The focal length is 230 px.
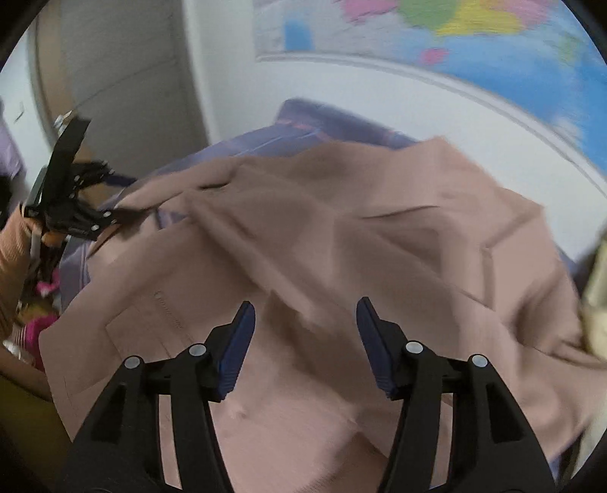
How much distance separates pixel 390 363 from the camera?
70 millimetres

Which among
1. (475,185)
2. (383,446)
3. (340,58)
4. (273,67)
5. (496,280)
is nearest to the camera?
(383,446)

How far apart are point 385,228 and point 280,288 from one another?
0.094 meters

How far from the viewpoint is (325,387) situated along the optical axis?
12.9 centimetres

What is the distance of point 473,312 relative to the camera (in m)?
0.123

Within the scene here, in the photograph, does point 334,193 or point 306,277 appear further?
point 334,193

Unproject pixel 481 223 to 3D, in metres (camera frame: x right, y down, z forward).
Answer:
(0.168, -0.028, 0.175)

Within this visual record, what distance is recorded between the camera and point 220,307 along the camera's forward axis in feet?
0.554

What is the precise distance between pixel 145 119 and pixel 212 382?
1315 millimetres

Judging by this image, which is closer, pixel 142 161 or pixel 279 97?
pixel 279 97

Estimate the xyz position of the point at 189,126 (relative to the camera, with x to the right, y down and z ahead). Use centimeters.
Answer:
(-62.3, -68.8, 103.6)

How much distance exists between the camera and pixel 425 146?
0.225m

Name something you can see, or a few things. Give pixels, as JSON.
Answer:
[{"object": "coat", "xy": [341, 212]}]

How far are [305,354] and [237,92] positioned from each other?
0.923 metres

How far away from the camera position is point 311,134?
38.2 centimetres

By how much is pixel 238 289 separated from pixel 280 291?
0.039m

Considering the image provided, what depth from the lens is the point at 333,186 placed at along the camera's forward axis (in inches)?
8.62

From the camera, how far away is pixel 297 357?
0.463 ft
